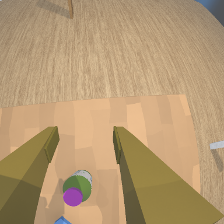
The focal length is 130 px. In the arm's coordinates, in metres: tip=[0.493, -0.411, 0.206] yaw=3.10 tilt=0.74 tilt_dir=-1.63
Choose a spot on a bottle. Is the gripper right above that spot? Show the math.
Bottle: at (80, 183)
Where the gripper would land if lowered straight down: (91, 148)
Offset right in the picture ~ -0.017 m
Offset up in the picture ~ -0.073 m
Picture right, in the arm's axes = (cos(yaw), sin(yaw)) = (cos(3.10), sin(3.10)) = (-0.999, 0.042)
Picture up, in the arm's axes = (-sin(yaw), cos(yaw)) = (-0.042, -0.999)
Move = offset right * picture right + offset up * picture up = -0.017 * (-0.999, 0.042) + (-0.073) * (-0.042, -0.999) = (0.020, 0.072) m
Goal = tip + move = (0.493, -0.411) + (0.020, 0.072) = (0.513, -0.339) m
Distance to move = sqrt(0.020**2 + 0.072**2) = 0.075 m
Lined up (within 0.02 m)? 0.075 >= 0.02, so no
